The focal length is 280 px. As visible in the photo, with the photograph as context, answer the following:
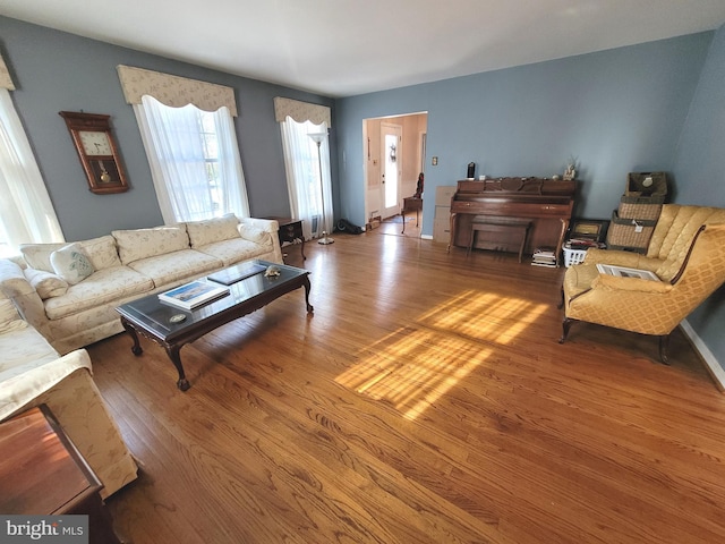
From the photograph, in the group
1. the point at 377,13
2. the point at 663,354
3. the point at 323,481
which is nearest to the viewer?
the point at 323,481

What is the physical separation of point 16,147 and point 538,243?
5.73m

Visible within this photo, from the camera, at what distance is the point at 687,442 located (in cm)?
143

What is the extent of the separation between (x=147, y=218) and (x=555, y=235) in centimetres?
518

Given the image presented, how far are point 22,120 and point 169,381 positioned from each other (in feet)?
8.58

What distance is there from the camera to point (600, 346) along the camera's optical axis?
2.18 metres

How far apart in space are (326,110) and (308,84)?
85 centimetres

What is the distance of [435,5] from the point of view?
7.43 ft

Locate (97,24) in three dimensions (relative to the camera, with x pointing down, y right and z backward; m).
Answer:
(-2.11, -2.25, -2.43)

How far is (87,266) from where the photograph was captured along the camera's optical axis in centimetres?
257

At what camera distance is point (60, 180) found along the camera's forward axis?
266 centimetres

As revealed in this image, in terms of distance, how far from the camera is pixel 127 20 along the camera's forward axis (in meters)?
2.38

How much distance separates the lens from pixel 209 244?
3.53 metres

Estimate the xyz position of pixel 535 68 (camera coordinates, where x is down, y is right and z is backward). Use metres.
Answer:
(-2.64, 2.24, -3.70)

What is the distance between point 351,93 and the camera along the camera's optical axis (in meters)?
5.06

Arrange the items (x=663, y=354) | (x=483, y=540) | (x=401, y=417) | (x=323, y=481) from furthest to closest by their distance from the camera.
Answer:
(x=663, y=354)
(x=401, y=417)
(x=323, y=481)
(x=483, y=540)

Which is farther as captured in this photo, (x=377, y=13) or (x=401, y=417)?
(x=377, y=13)

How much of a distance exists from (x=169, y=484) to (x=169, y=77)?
12.6 ft

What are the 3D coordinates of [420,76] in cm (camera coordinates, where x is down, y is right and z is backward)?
(-283, 85, -413)

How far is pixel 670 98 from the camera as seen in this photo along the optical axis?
315cm

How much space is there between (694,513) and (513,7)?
3340 mm

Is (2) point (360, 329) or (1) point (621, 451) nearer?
(1) point (621, 451)

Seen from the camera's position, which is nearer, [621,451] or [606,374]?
[621,451]
